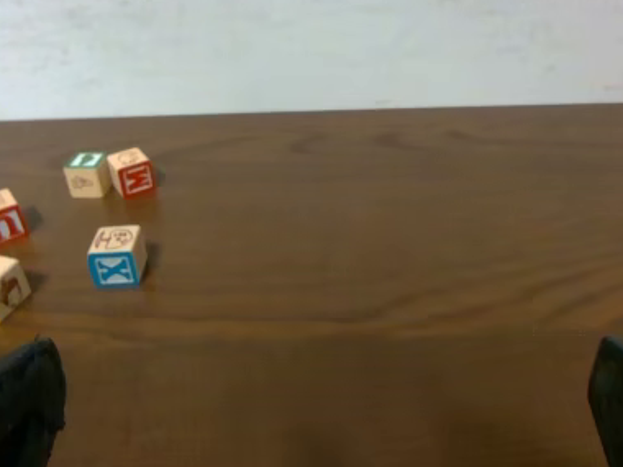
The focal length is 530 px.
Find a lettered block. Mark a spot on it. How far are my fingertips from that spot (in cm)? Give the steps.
Where the fingertips would meet: pixel (316, 386), depth ≈ 9.5 cm
Lettered block: pixel (117, 256), depth ≈ 35.0 cm
Forward = object depth - fingertip depth = 35.0 - 9.5 = 25.5 cm
Right of the fingertips ≈ -13.2 cm
Down from the fingertips ≈ 0.8 cm
Total distance = sqrt(forward^2 + right^2 + down^2) = sqrt(25.5^2 + (-13.2)^2 + 0.8^2) = 28.7 cm
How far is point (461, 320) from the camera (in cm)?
33.3
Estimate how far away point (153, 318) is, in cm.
33.7
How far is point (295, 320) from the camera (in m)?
0.336
